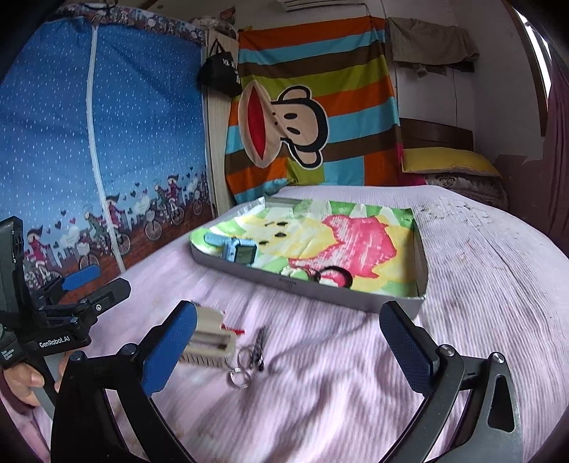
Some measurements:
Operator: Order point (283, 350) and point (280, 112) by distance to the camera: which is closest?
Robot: Point (283, 350)
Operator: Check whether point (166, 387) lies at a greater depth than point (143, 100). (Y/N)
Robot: N
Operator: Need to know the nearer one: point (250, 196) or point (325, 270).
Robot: Point (325, 270)
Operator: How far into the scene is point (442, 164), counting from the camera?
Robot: 94.5 cm
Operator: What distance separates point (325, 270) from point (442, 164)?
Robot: 114.6 cm
